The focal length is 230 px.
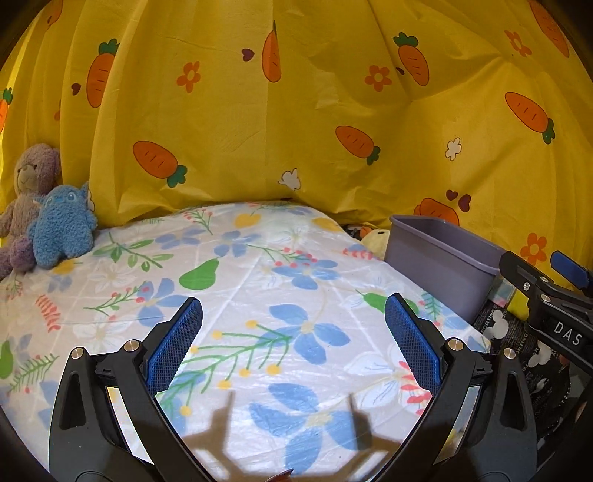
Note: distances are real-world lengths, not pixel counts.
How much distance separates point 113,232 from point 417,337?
0.571 m

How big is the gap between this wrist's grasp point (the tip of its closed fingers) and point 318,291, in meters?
0.193

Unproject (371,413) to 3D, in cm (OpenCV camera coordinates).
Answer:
(7.0, 16.0, 14.7)

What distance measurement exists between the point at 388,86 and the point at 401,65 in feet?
0.281

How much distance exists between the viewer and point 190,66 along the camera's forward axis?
38.7 cm

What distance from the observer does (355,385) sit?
179 millimetres

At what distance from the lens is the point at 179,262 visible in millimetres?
352

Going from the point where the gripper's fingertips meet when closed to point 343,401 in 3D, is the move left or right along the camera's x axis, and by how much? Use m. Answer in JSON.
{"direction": "right", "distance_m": 0.045}

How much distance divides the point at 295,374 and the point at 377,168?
652mm

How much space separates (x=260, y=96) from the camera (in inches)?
15.98

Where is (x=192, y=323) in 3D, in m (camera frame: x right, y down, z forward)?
(-0.048, 0.042, 0.094)

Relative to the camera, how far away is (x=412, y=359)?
7.3 centimetres

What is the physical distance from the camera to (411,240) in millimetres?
337

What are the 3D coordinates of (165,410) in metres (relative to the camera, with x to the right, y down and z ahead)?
(-0.114, 0.155, 0.130)

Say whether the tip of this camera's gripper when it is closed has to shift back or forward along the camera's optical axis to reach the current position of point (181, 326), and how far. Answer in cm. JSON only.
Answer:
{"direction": "back", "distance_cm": 4.7}

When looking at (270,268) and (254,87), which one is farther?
(254,87)

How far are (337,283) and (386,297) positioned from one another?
0.078m

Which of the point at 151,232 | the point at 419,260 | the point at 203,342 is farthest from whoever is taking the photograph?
the point at 151,232

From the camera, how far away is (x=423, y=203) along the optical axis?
1.921ft

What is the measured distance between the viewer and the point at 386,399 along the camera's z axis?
6.31 inches

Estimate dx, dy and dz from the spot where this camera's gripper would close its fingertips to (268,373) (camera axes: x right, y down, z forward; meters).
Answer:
(-0.024, 0.099, 0.060)

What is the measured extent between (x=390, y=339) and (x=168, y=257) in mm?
377

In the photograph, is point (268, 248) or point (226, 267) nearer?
point (226, 267)

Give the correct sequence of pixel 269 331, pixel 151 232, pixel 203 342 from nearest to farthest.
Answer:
pixel 203 342, pixel 269 331, pixel 151 232

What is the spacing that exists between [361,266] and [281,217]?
221 millimetres

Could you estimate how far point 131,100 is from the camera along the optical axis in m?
0.343

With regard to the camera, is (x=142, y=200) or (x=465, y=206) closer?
(x=142, y=200)
